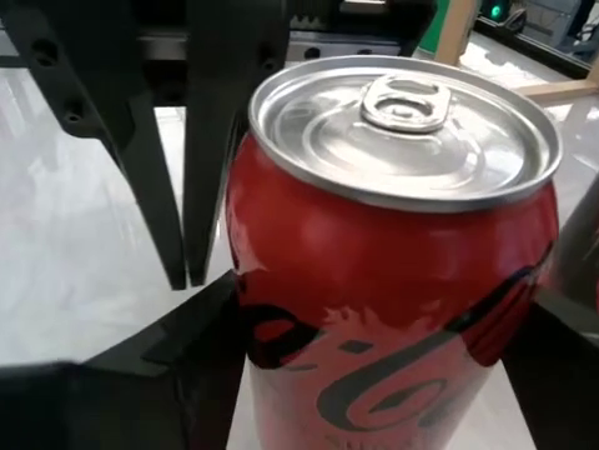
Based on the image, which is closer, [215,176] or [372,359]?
[372,359]

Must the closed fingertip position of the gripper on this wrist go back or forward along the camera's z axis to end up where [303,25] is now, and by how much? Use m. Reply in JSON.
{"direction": "forward", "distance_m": 0.031}

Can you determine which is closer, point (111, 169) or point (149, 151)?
point (149, 151)

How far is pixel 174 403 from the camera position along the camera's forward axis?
63 mm

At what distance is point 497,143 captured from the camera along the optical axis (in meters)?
0.075

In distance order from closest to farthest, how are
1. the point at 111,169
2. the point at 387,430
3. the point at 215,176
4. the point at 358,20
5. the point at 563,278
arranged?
the point at 387,430
the point at 215,176
the point at 358,20
the point at 563,278
the point at 111,169

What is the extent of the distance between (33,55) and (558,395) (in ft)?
0.508

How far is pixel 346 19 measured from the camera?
0.470 ft

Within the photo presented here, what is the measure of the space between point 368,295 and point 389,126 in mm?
32

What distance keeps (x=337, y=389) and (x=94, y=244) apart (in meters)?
0.172

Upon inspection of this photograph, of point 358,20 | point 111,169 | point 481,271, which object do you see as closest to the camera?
point 481,271

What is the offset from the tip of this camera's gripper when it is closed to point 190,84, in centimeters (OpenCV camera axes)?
(-5.0, -5.6, 0.3)

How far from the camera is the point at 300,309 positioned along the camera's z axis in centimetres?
7.2

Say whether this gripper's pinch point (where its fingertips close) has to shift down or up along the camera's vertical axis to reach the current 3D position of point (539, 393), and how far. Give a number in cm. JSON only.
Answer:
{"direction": "down", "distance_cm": 1.7}

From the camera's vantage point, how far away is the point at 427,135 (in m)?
0.074

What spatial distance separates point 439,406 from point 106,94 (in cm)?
11.3

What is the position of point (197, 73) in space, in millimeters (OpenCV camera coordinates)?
(-26, -40, 109)

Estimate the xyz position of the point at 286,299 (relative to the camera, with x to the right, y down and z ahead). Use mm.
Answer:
(-2, 13, 73)

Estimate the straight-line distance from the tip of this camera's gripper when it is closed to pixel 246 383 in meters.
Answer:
0.081

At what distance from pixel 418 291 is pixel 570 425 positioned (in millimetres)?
43

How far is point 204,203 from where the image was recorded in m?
0.118

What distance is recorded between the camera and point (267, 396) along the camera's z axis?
3.78 inches

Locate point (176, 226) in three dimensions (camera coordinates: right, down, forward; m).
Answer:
(-0.036, 0.001, 0.125)

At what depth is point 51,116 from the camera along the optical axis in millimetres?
297

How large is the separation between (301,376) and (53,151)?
0.250m

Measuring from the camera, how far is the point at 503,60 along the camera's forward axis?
18.41 inches

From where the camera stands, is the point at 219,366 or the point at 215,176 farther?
the point at 215,176
